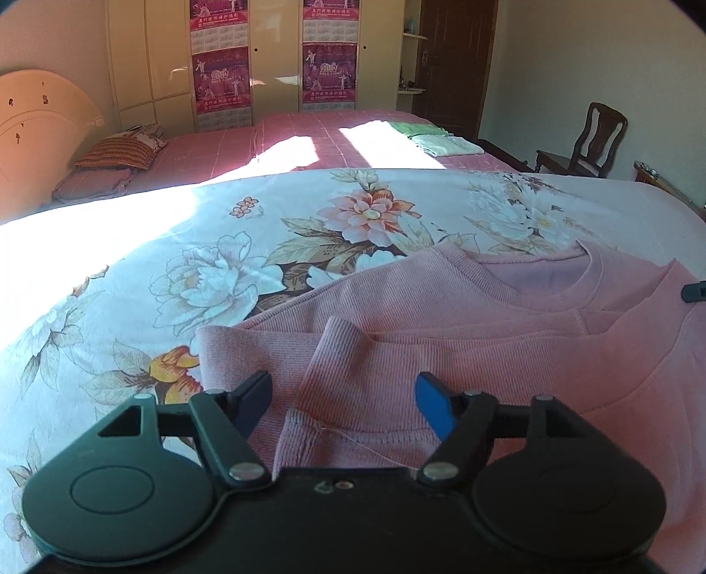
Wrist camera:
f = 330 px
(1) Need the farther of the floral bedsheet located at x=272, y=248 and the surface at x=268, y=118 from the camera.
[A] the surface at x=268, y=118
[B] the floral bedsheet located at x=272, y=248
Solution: [A] the surface at x=268, y=118
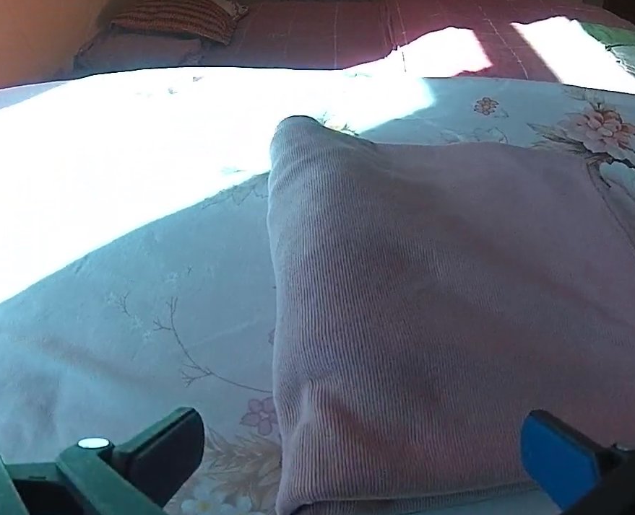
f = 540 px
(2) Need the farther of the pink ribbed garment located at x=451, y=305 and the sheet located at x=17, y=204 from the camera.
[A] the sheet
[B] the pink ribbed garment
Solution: [A] the sheet
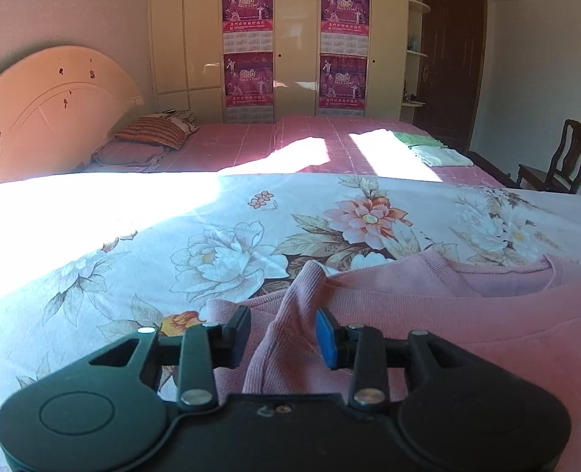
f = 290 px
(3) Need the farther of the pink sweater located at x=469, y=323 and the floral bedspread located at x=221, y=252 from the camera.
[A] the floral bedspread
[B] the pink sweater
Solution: [A] the floral bedspread
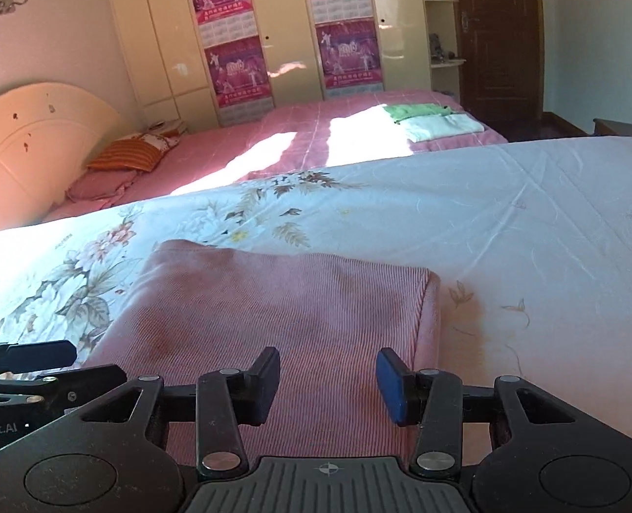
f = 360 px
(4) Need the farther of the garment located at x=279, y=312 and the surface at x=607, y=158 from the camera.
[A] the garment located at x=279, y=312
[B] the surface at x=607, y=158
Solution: [B] the surface at x=607, y=158
